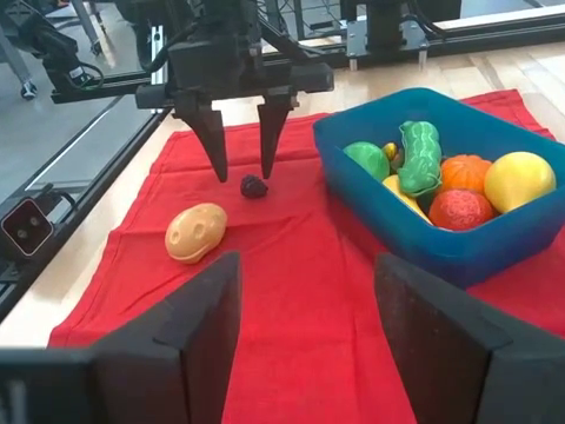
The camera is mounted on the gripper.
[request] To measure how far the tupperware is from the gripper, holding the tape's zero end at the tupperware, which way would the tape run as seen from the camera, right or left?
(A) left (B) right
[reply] (A)
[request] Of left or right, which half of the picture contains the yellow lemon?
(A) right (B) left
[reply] (A)
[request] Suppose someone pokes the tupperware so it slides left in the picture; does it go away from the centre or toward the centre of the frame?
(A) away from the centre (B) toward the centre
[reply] (B)
